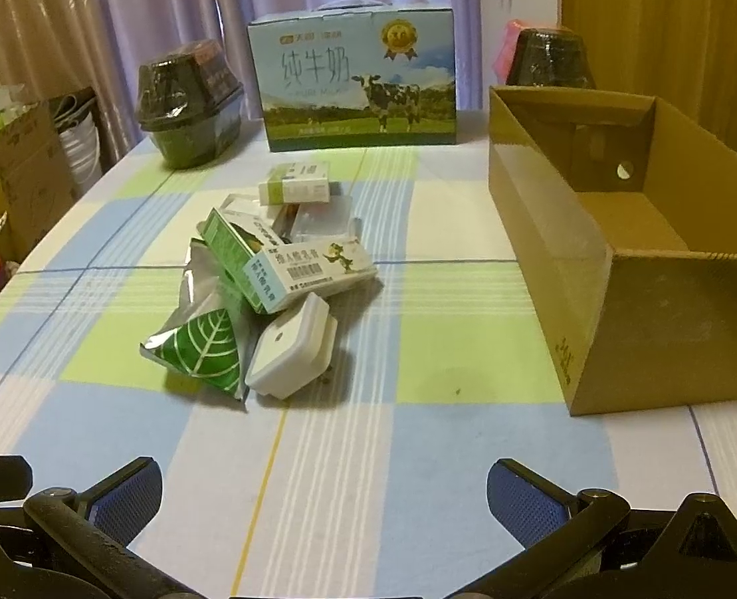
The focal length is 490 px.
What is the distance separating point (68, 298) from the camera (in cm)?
47.0

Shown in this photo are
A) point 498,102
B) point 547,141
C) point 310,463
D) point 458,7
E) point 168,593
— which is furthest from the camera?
point 458,7

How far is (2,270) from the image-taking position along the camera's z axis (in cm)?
96.3

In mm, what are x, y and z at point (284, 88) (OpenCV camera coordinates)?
(-111, -296, 644)

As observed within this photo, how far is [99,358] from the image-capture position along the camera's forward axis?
0.39 metres

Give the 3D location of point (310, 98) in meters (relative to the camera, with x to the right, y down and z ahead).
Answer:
(-0.076, -0.281, 0.652)

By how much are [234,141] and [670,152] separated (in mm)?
637

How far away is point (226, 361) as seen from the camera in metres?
0.35

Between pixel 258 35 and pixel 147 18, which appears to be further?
pixel 147 18

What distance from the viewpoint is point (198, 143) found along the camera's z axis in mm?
673

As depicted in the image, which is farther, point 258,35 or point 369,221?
point 258,35

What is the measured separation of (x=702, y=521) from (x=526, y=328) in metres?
0.33

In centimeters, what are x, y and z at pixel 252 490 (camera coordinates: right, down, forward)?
(-7.0, 11.7, 28.4)

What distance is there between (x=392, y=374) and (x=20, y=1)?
6.620ft

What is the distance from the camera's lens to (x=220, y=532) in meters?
0.26

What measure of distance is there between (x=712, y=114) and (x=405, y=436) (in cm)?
90.5

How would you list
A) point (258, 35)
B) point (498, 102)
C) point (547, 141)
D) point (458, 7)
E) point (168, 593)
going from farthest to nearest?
1. point (458, 7)
2. point (258, 35)
3. point (547, 141)
4. point (498, 102)
5. point (168, 593)

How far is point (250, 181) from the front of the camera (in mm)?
643

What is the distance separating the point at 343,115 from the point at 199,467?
526mm

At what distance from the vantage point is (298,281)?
347mm

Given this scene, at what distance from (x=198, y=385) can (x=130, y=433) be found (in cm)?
6.5

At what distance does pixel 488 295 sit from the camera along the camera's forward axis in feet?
1.39

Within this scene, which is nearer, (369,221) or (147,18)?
(369,221)
